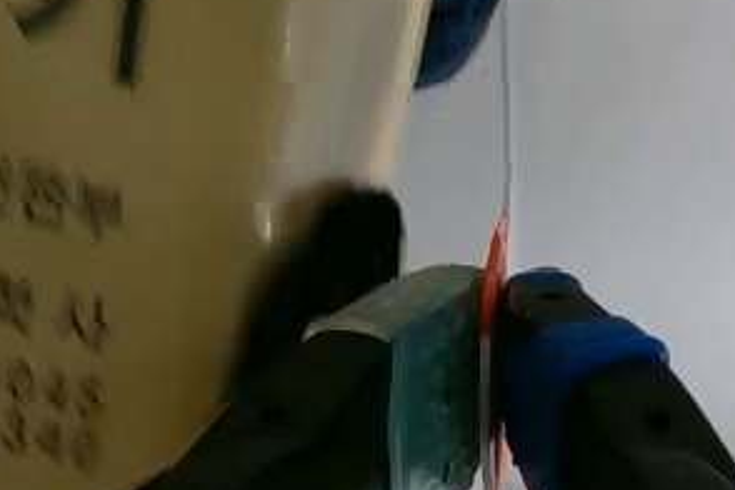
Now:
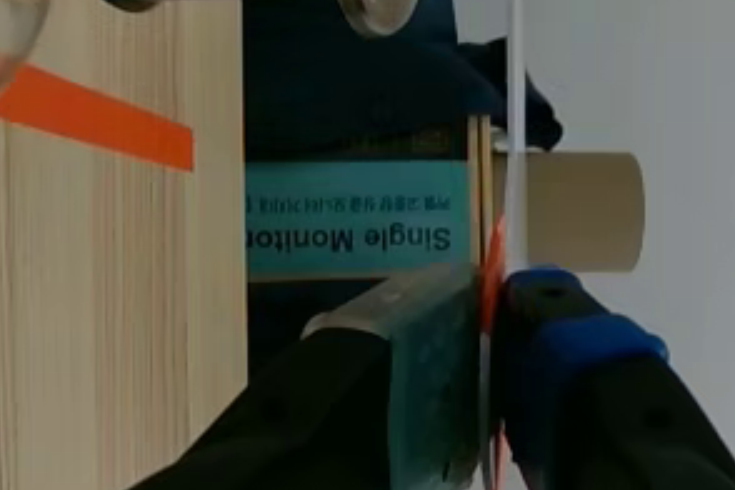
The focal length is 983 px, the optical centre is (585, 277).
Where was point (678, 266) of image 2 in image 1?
out of view
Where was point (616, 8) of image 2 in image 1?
out of view
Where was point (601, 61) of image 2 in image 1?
out of view
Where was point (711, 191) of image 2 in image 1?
out of view
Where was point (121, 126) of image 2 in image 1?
out of view
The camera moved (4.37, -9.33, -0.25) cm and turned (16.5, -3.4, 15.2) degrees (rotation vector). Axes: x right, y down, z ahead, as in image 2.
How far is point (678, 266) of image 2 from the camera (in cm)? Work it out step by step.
Match in image 1: out of view, so can't triangulate
Depth by eye: about 129.0 cm
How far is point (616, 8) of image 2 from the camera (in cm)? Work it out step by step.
Match in image 1: out of view, so can't triangulate
Depth by eye: about 104.4 cm
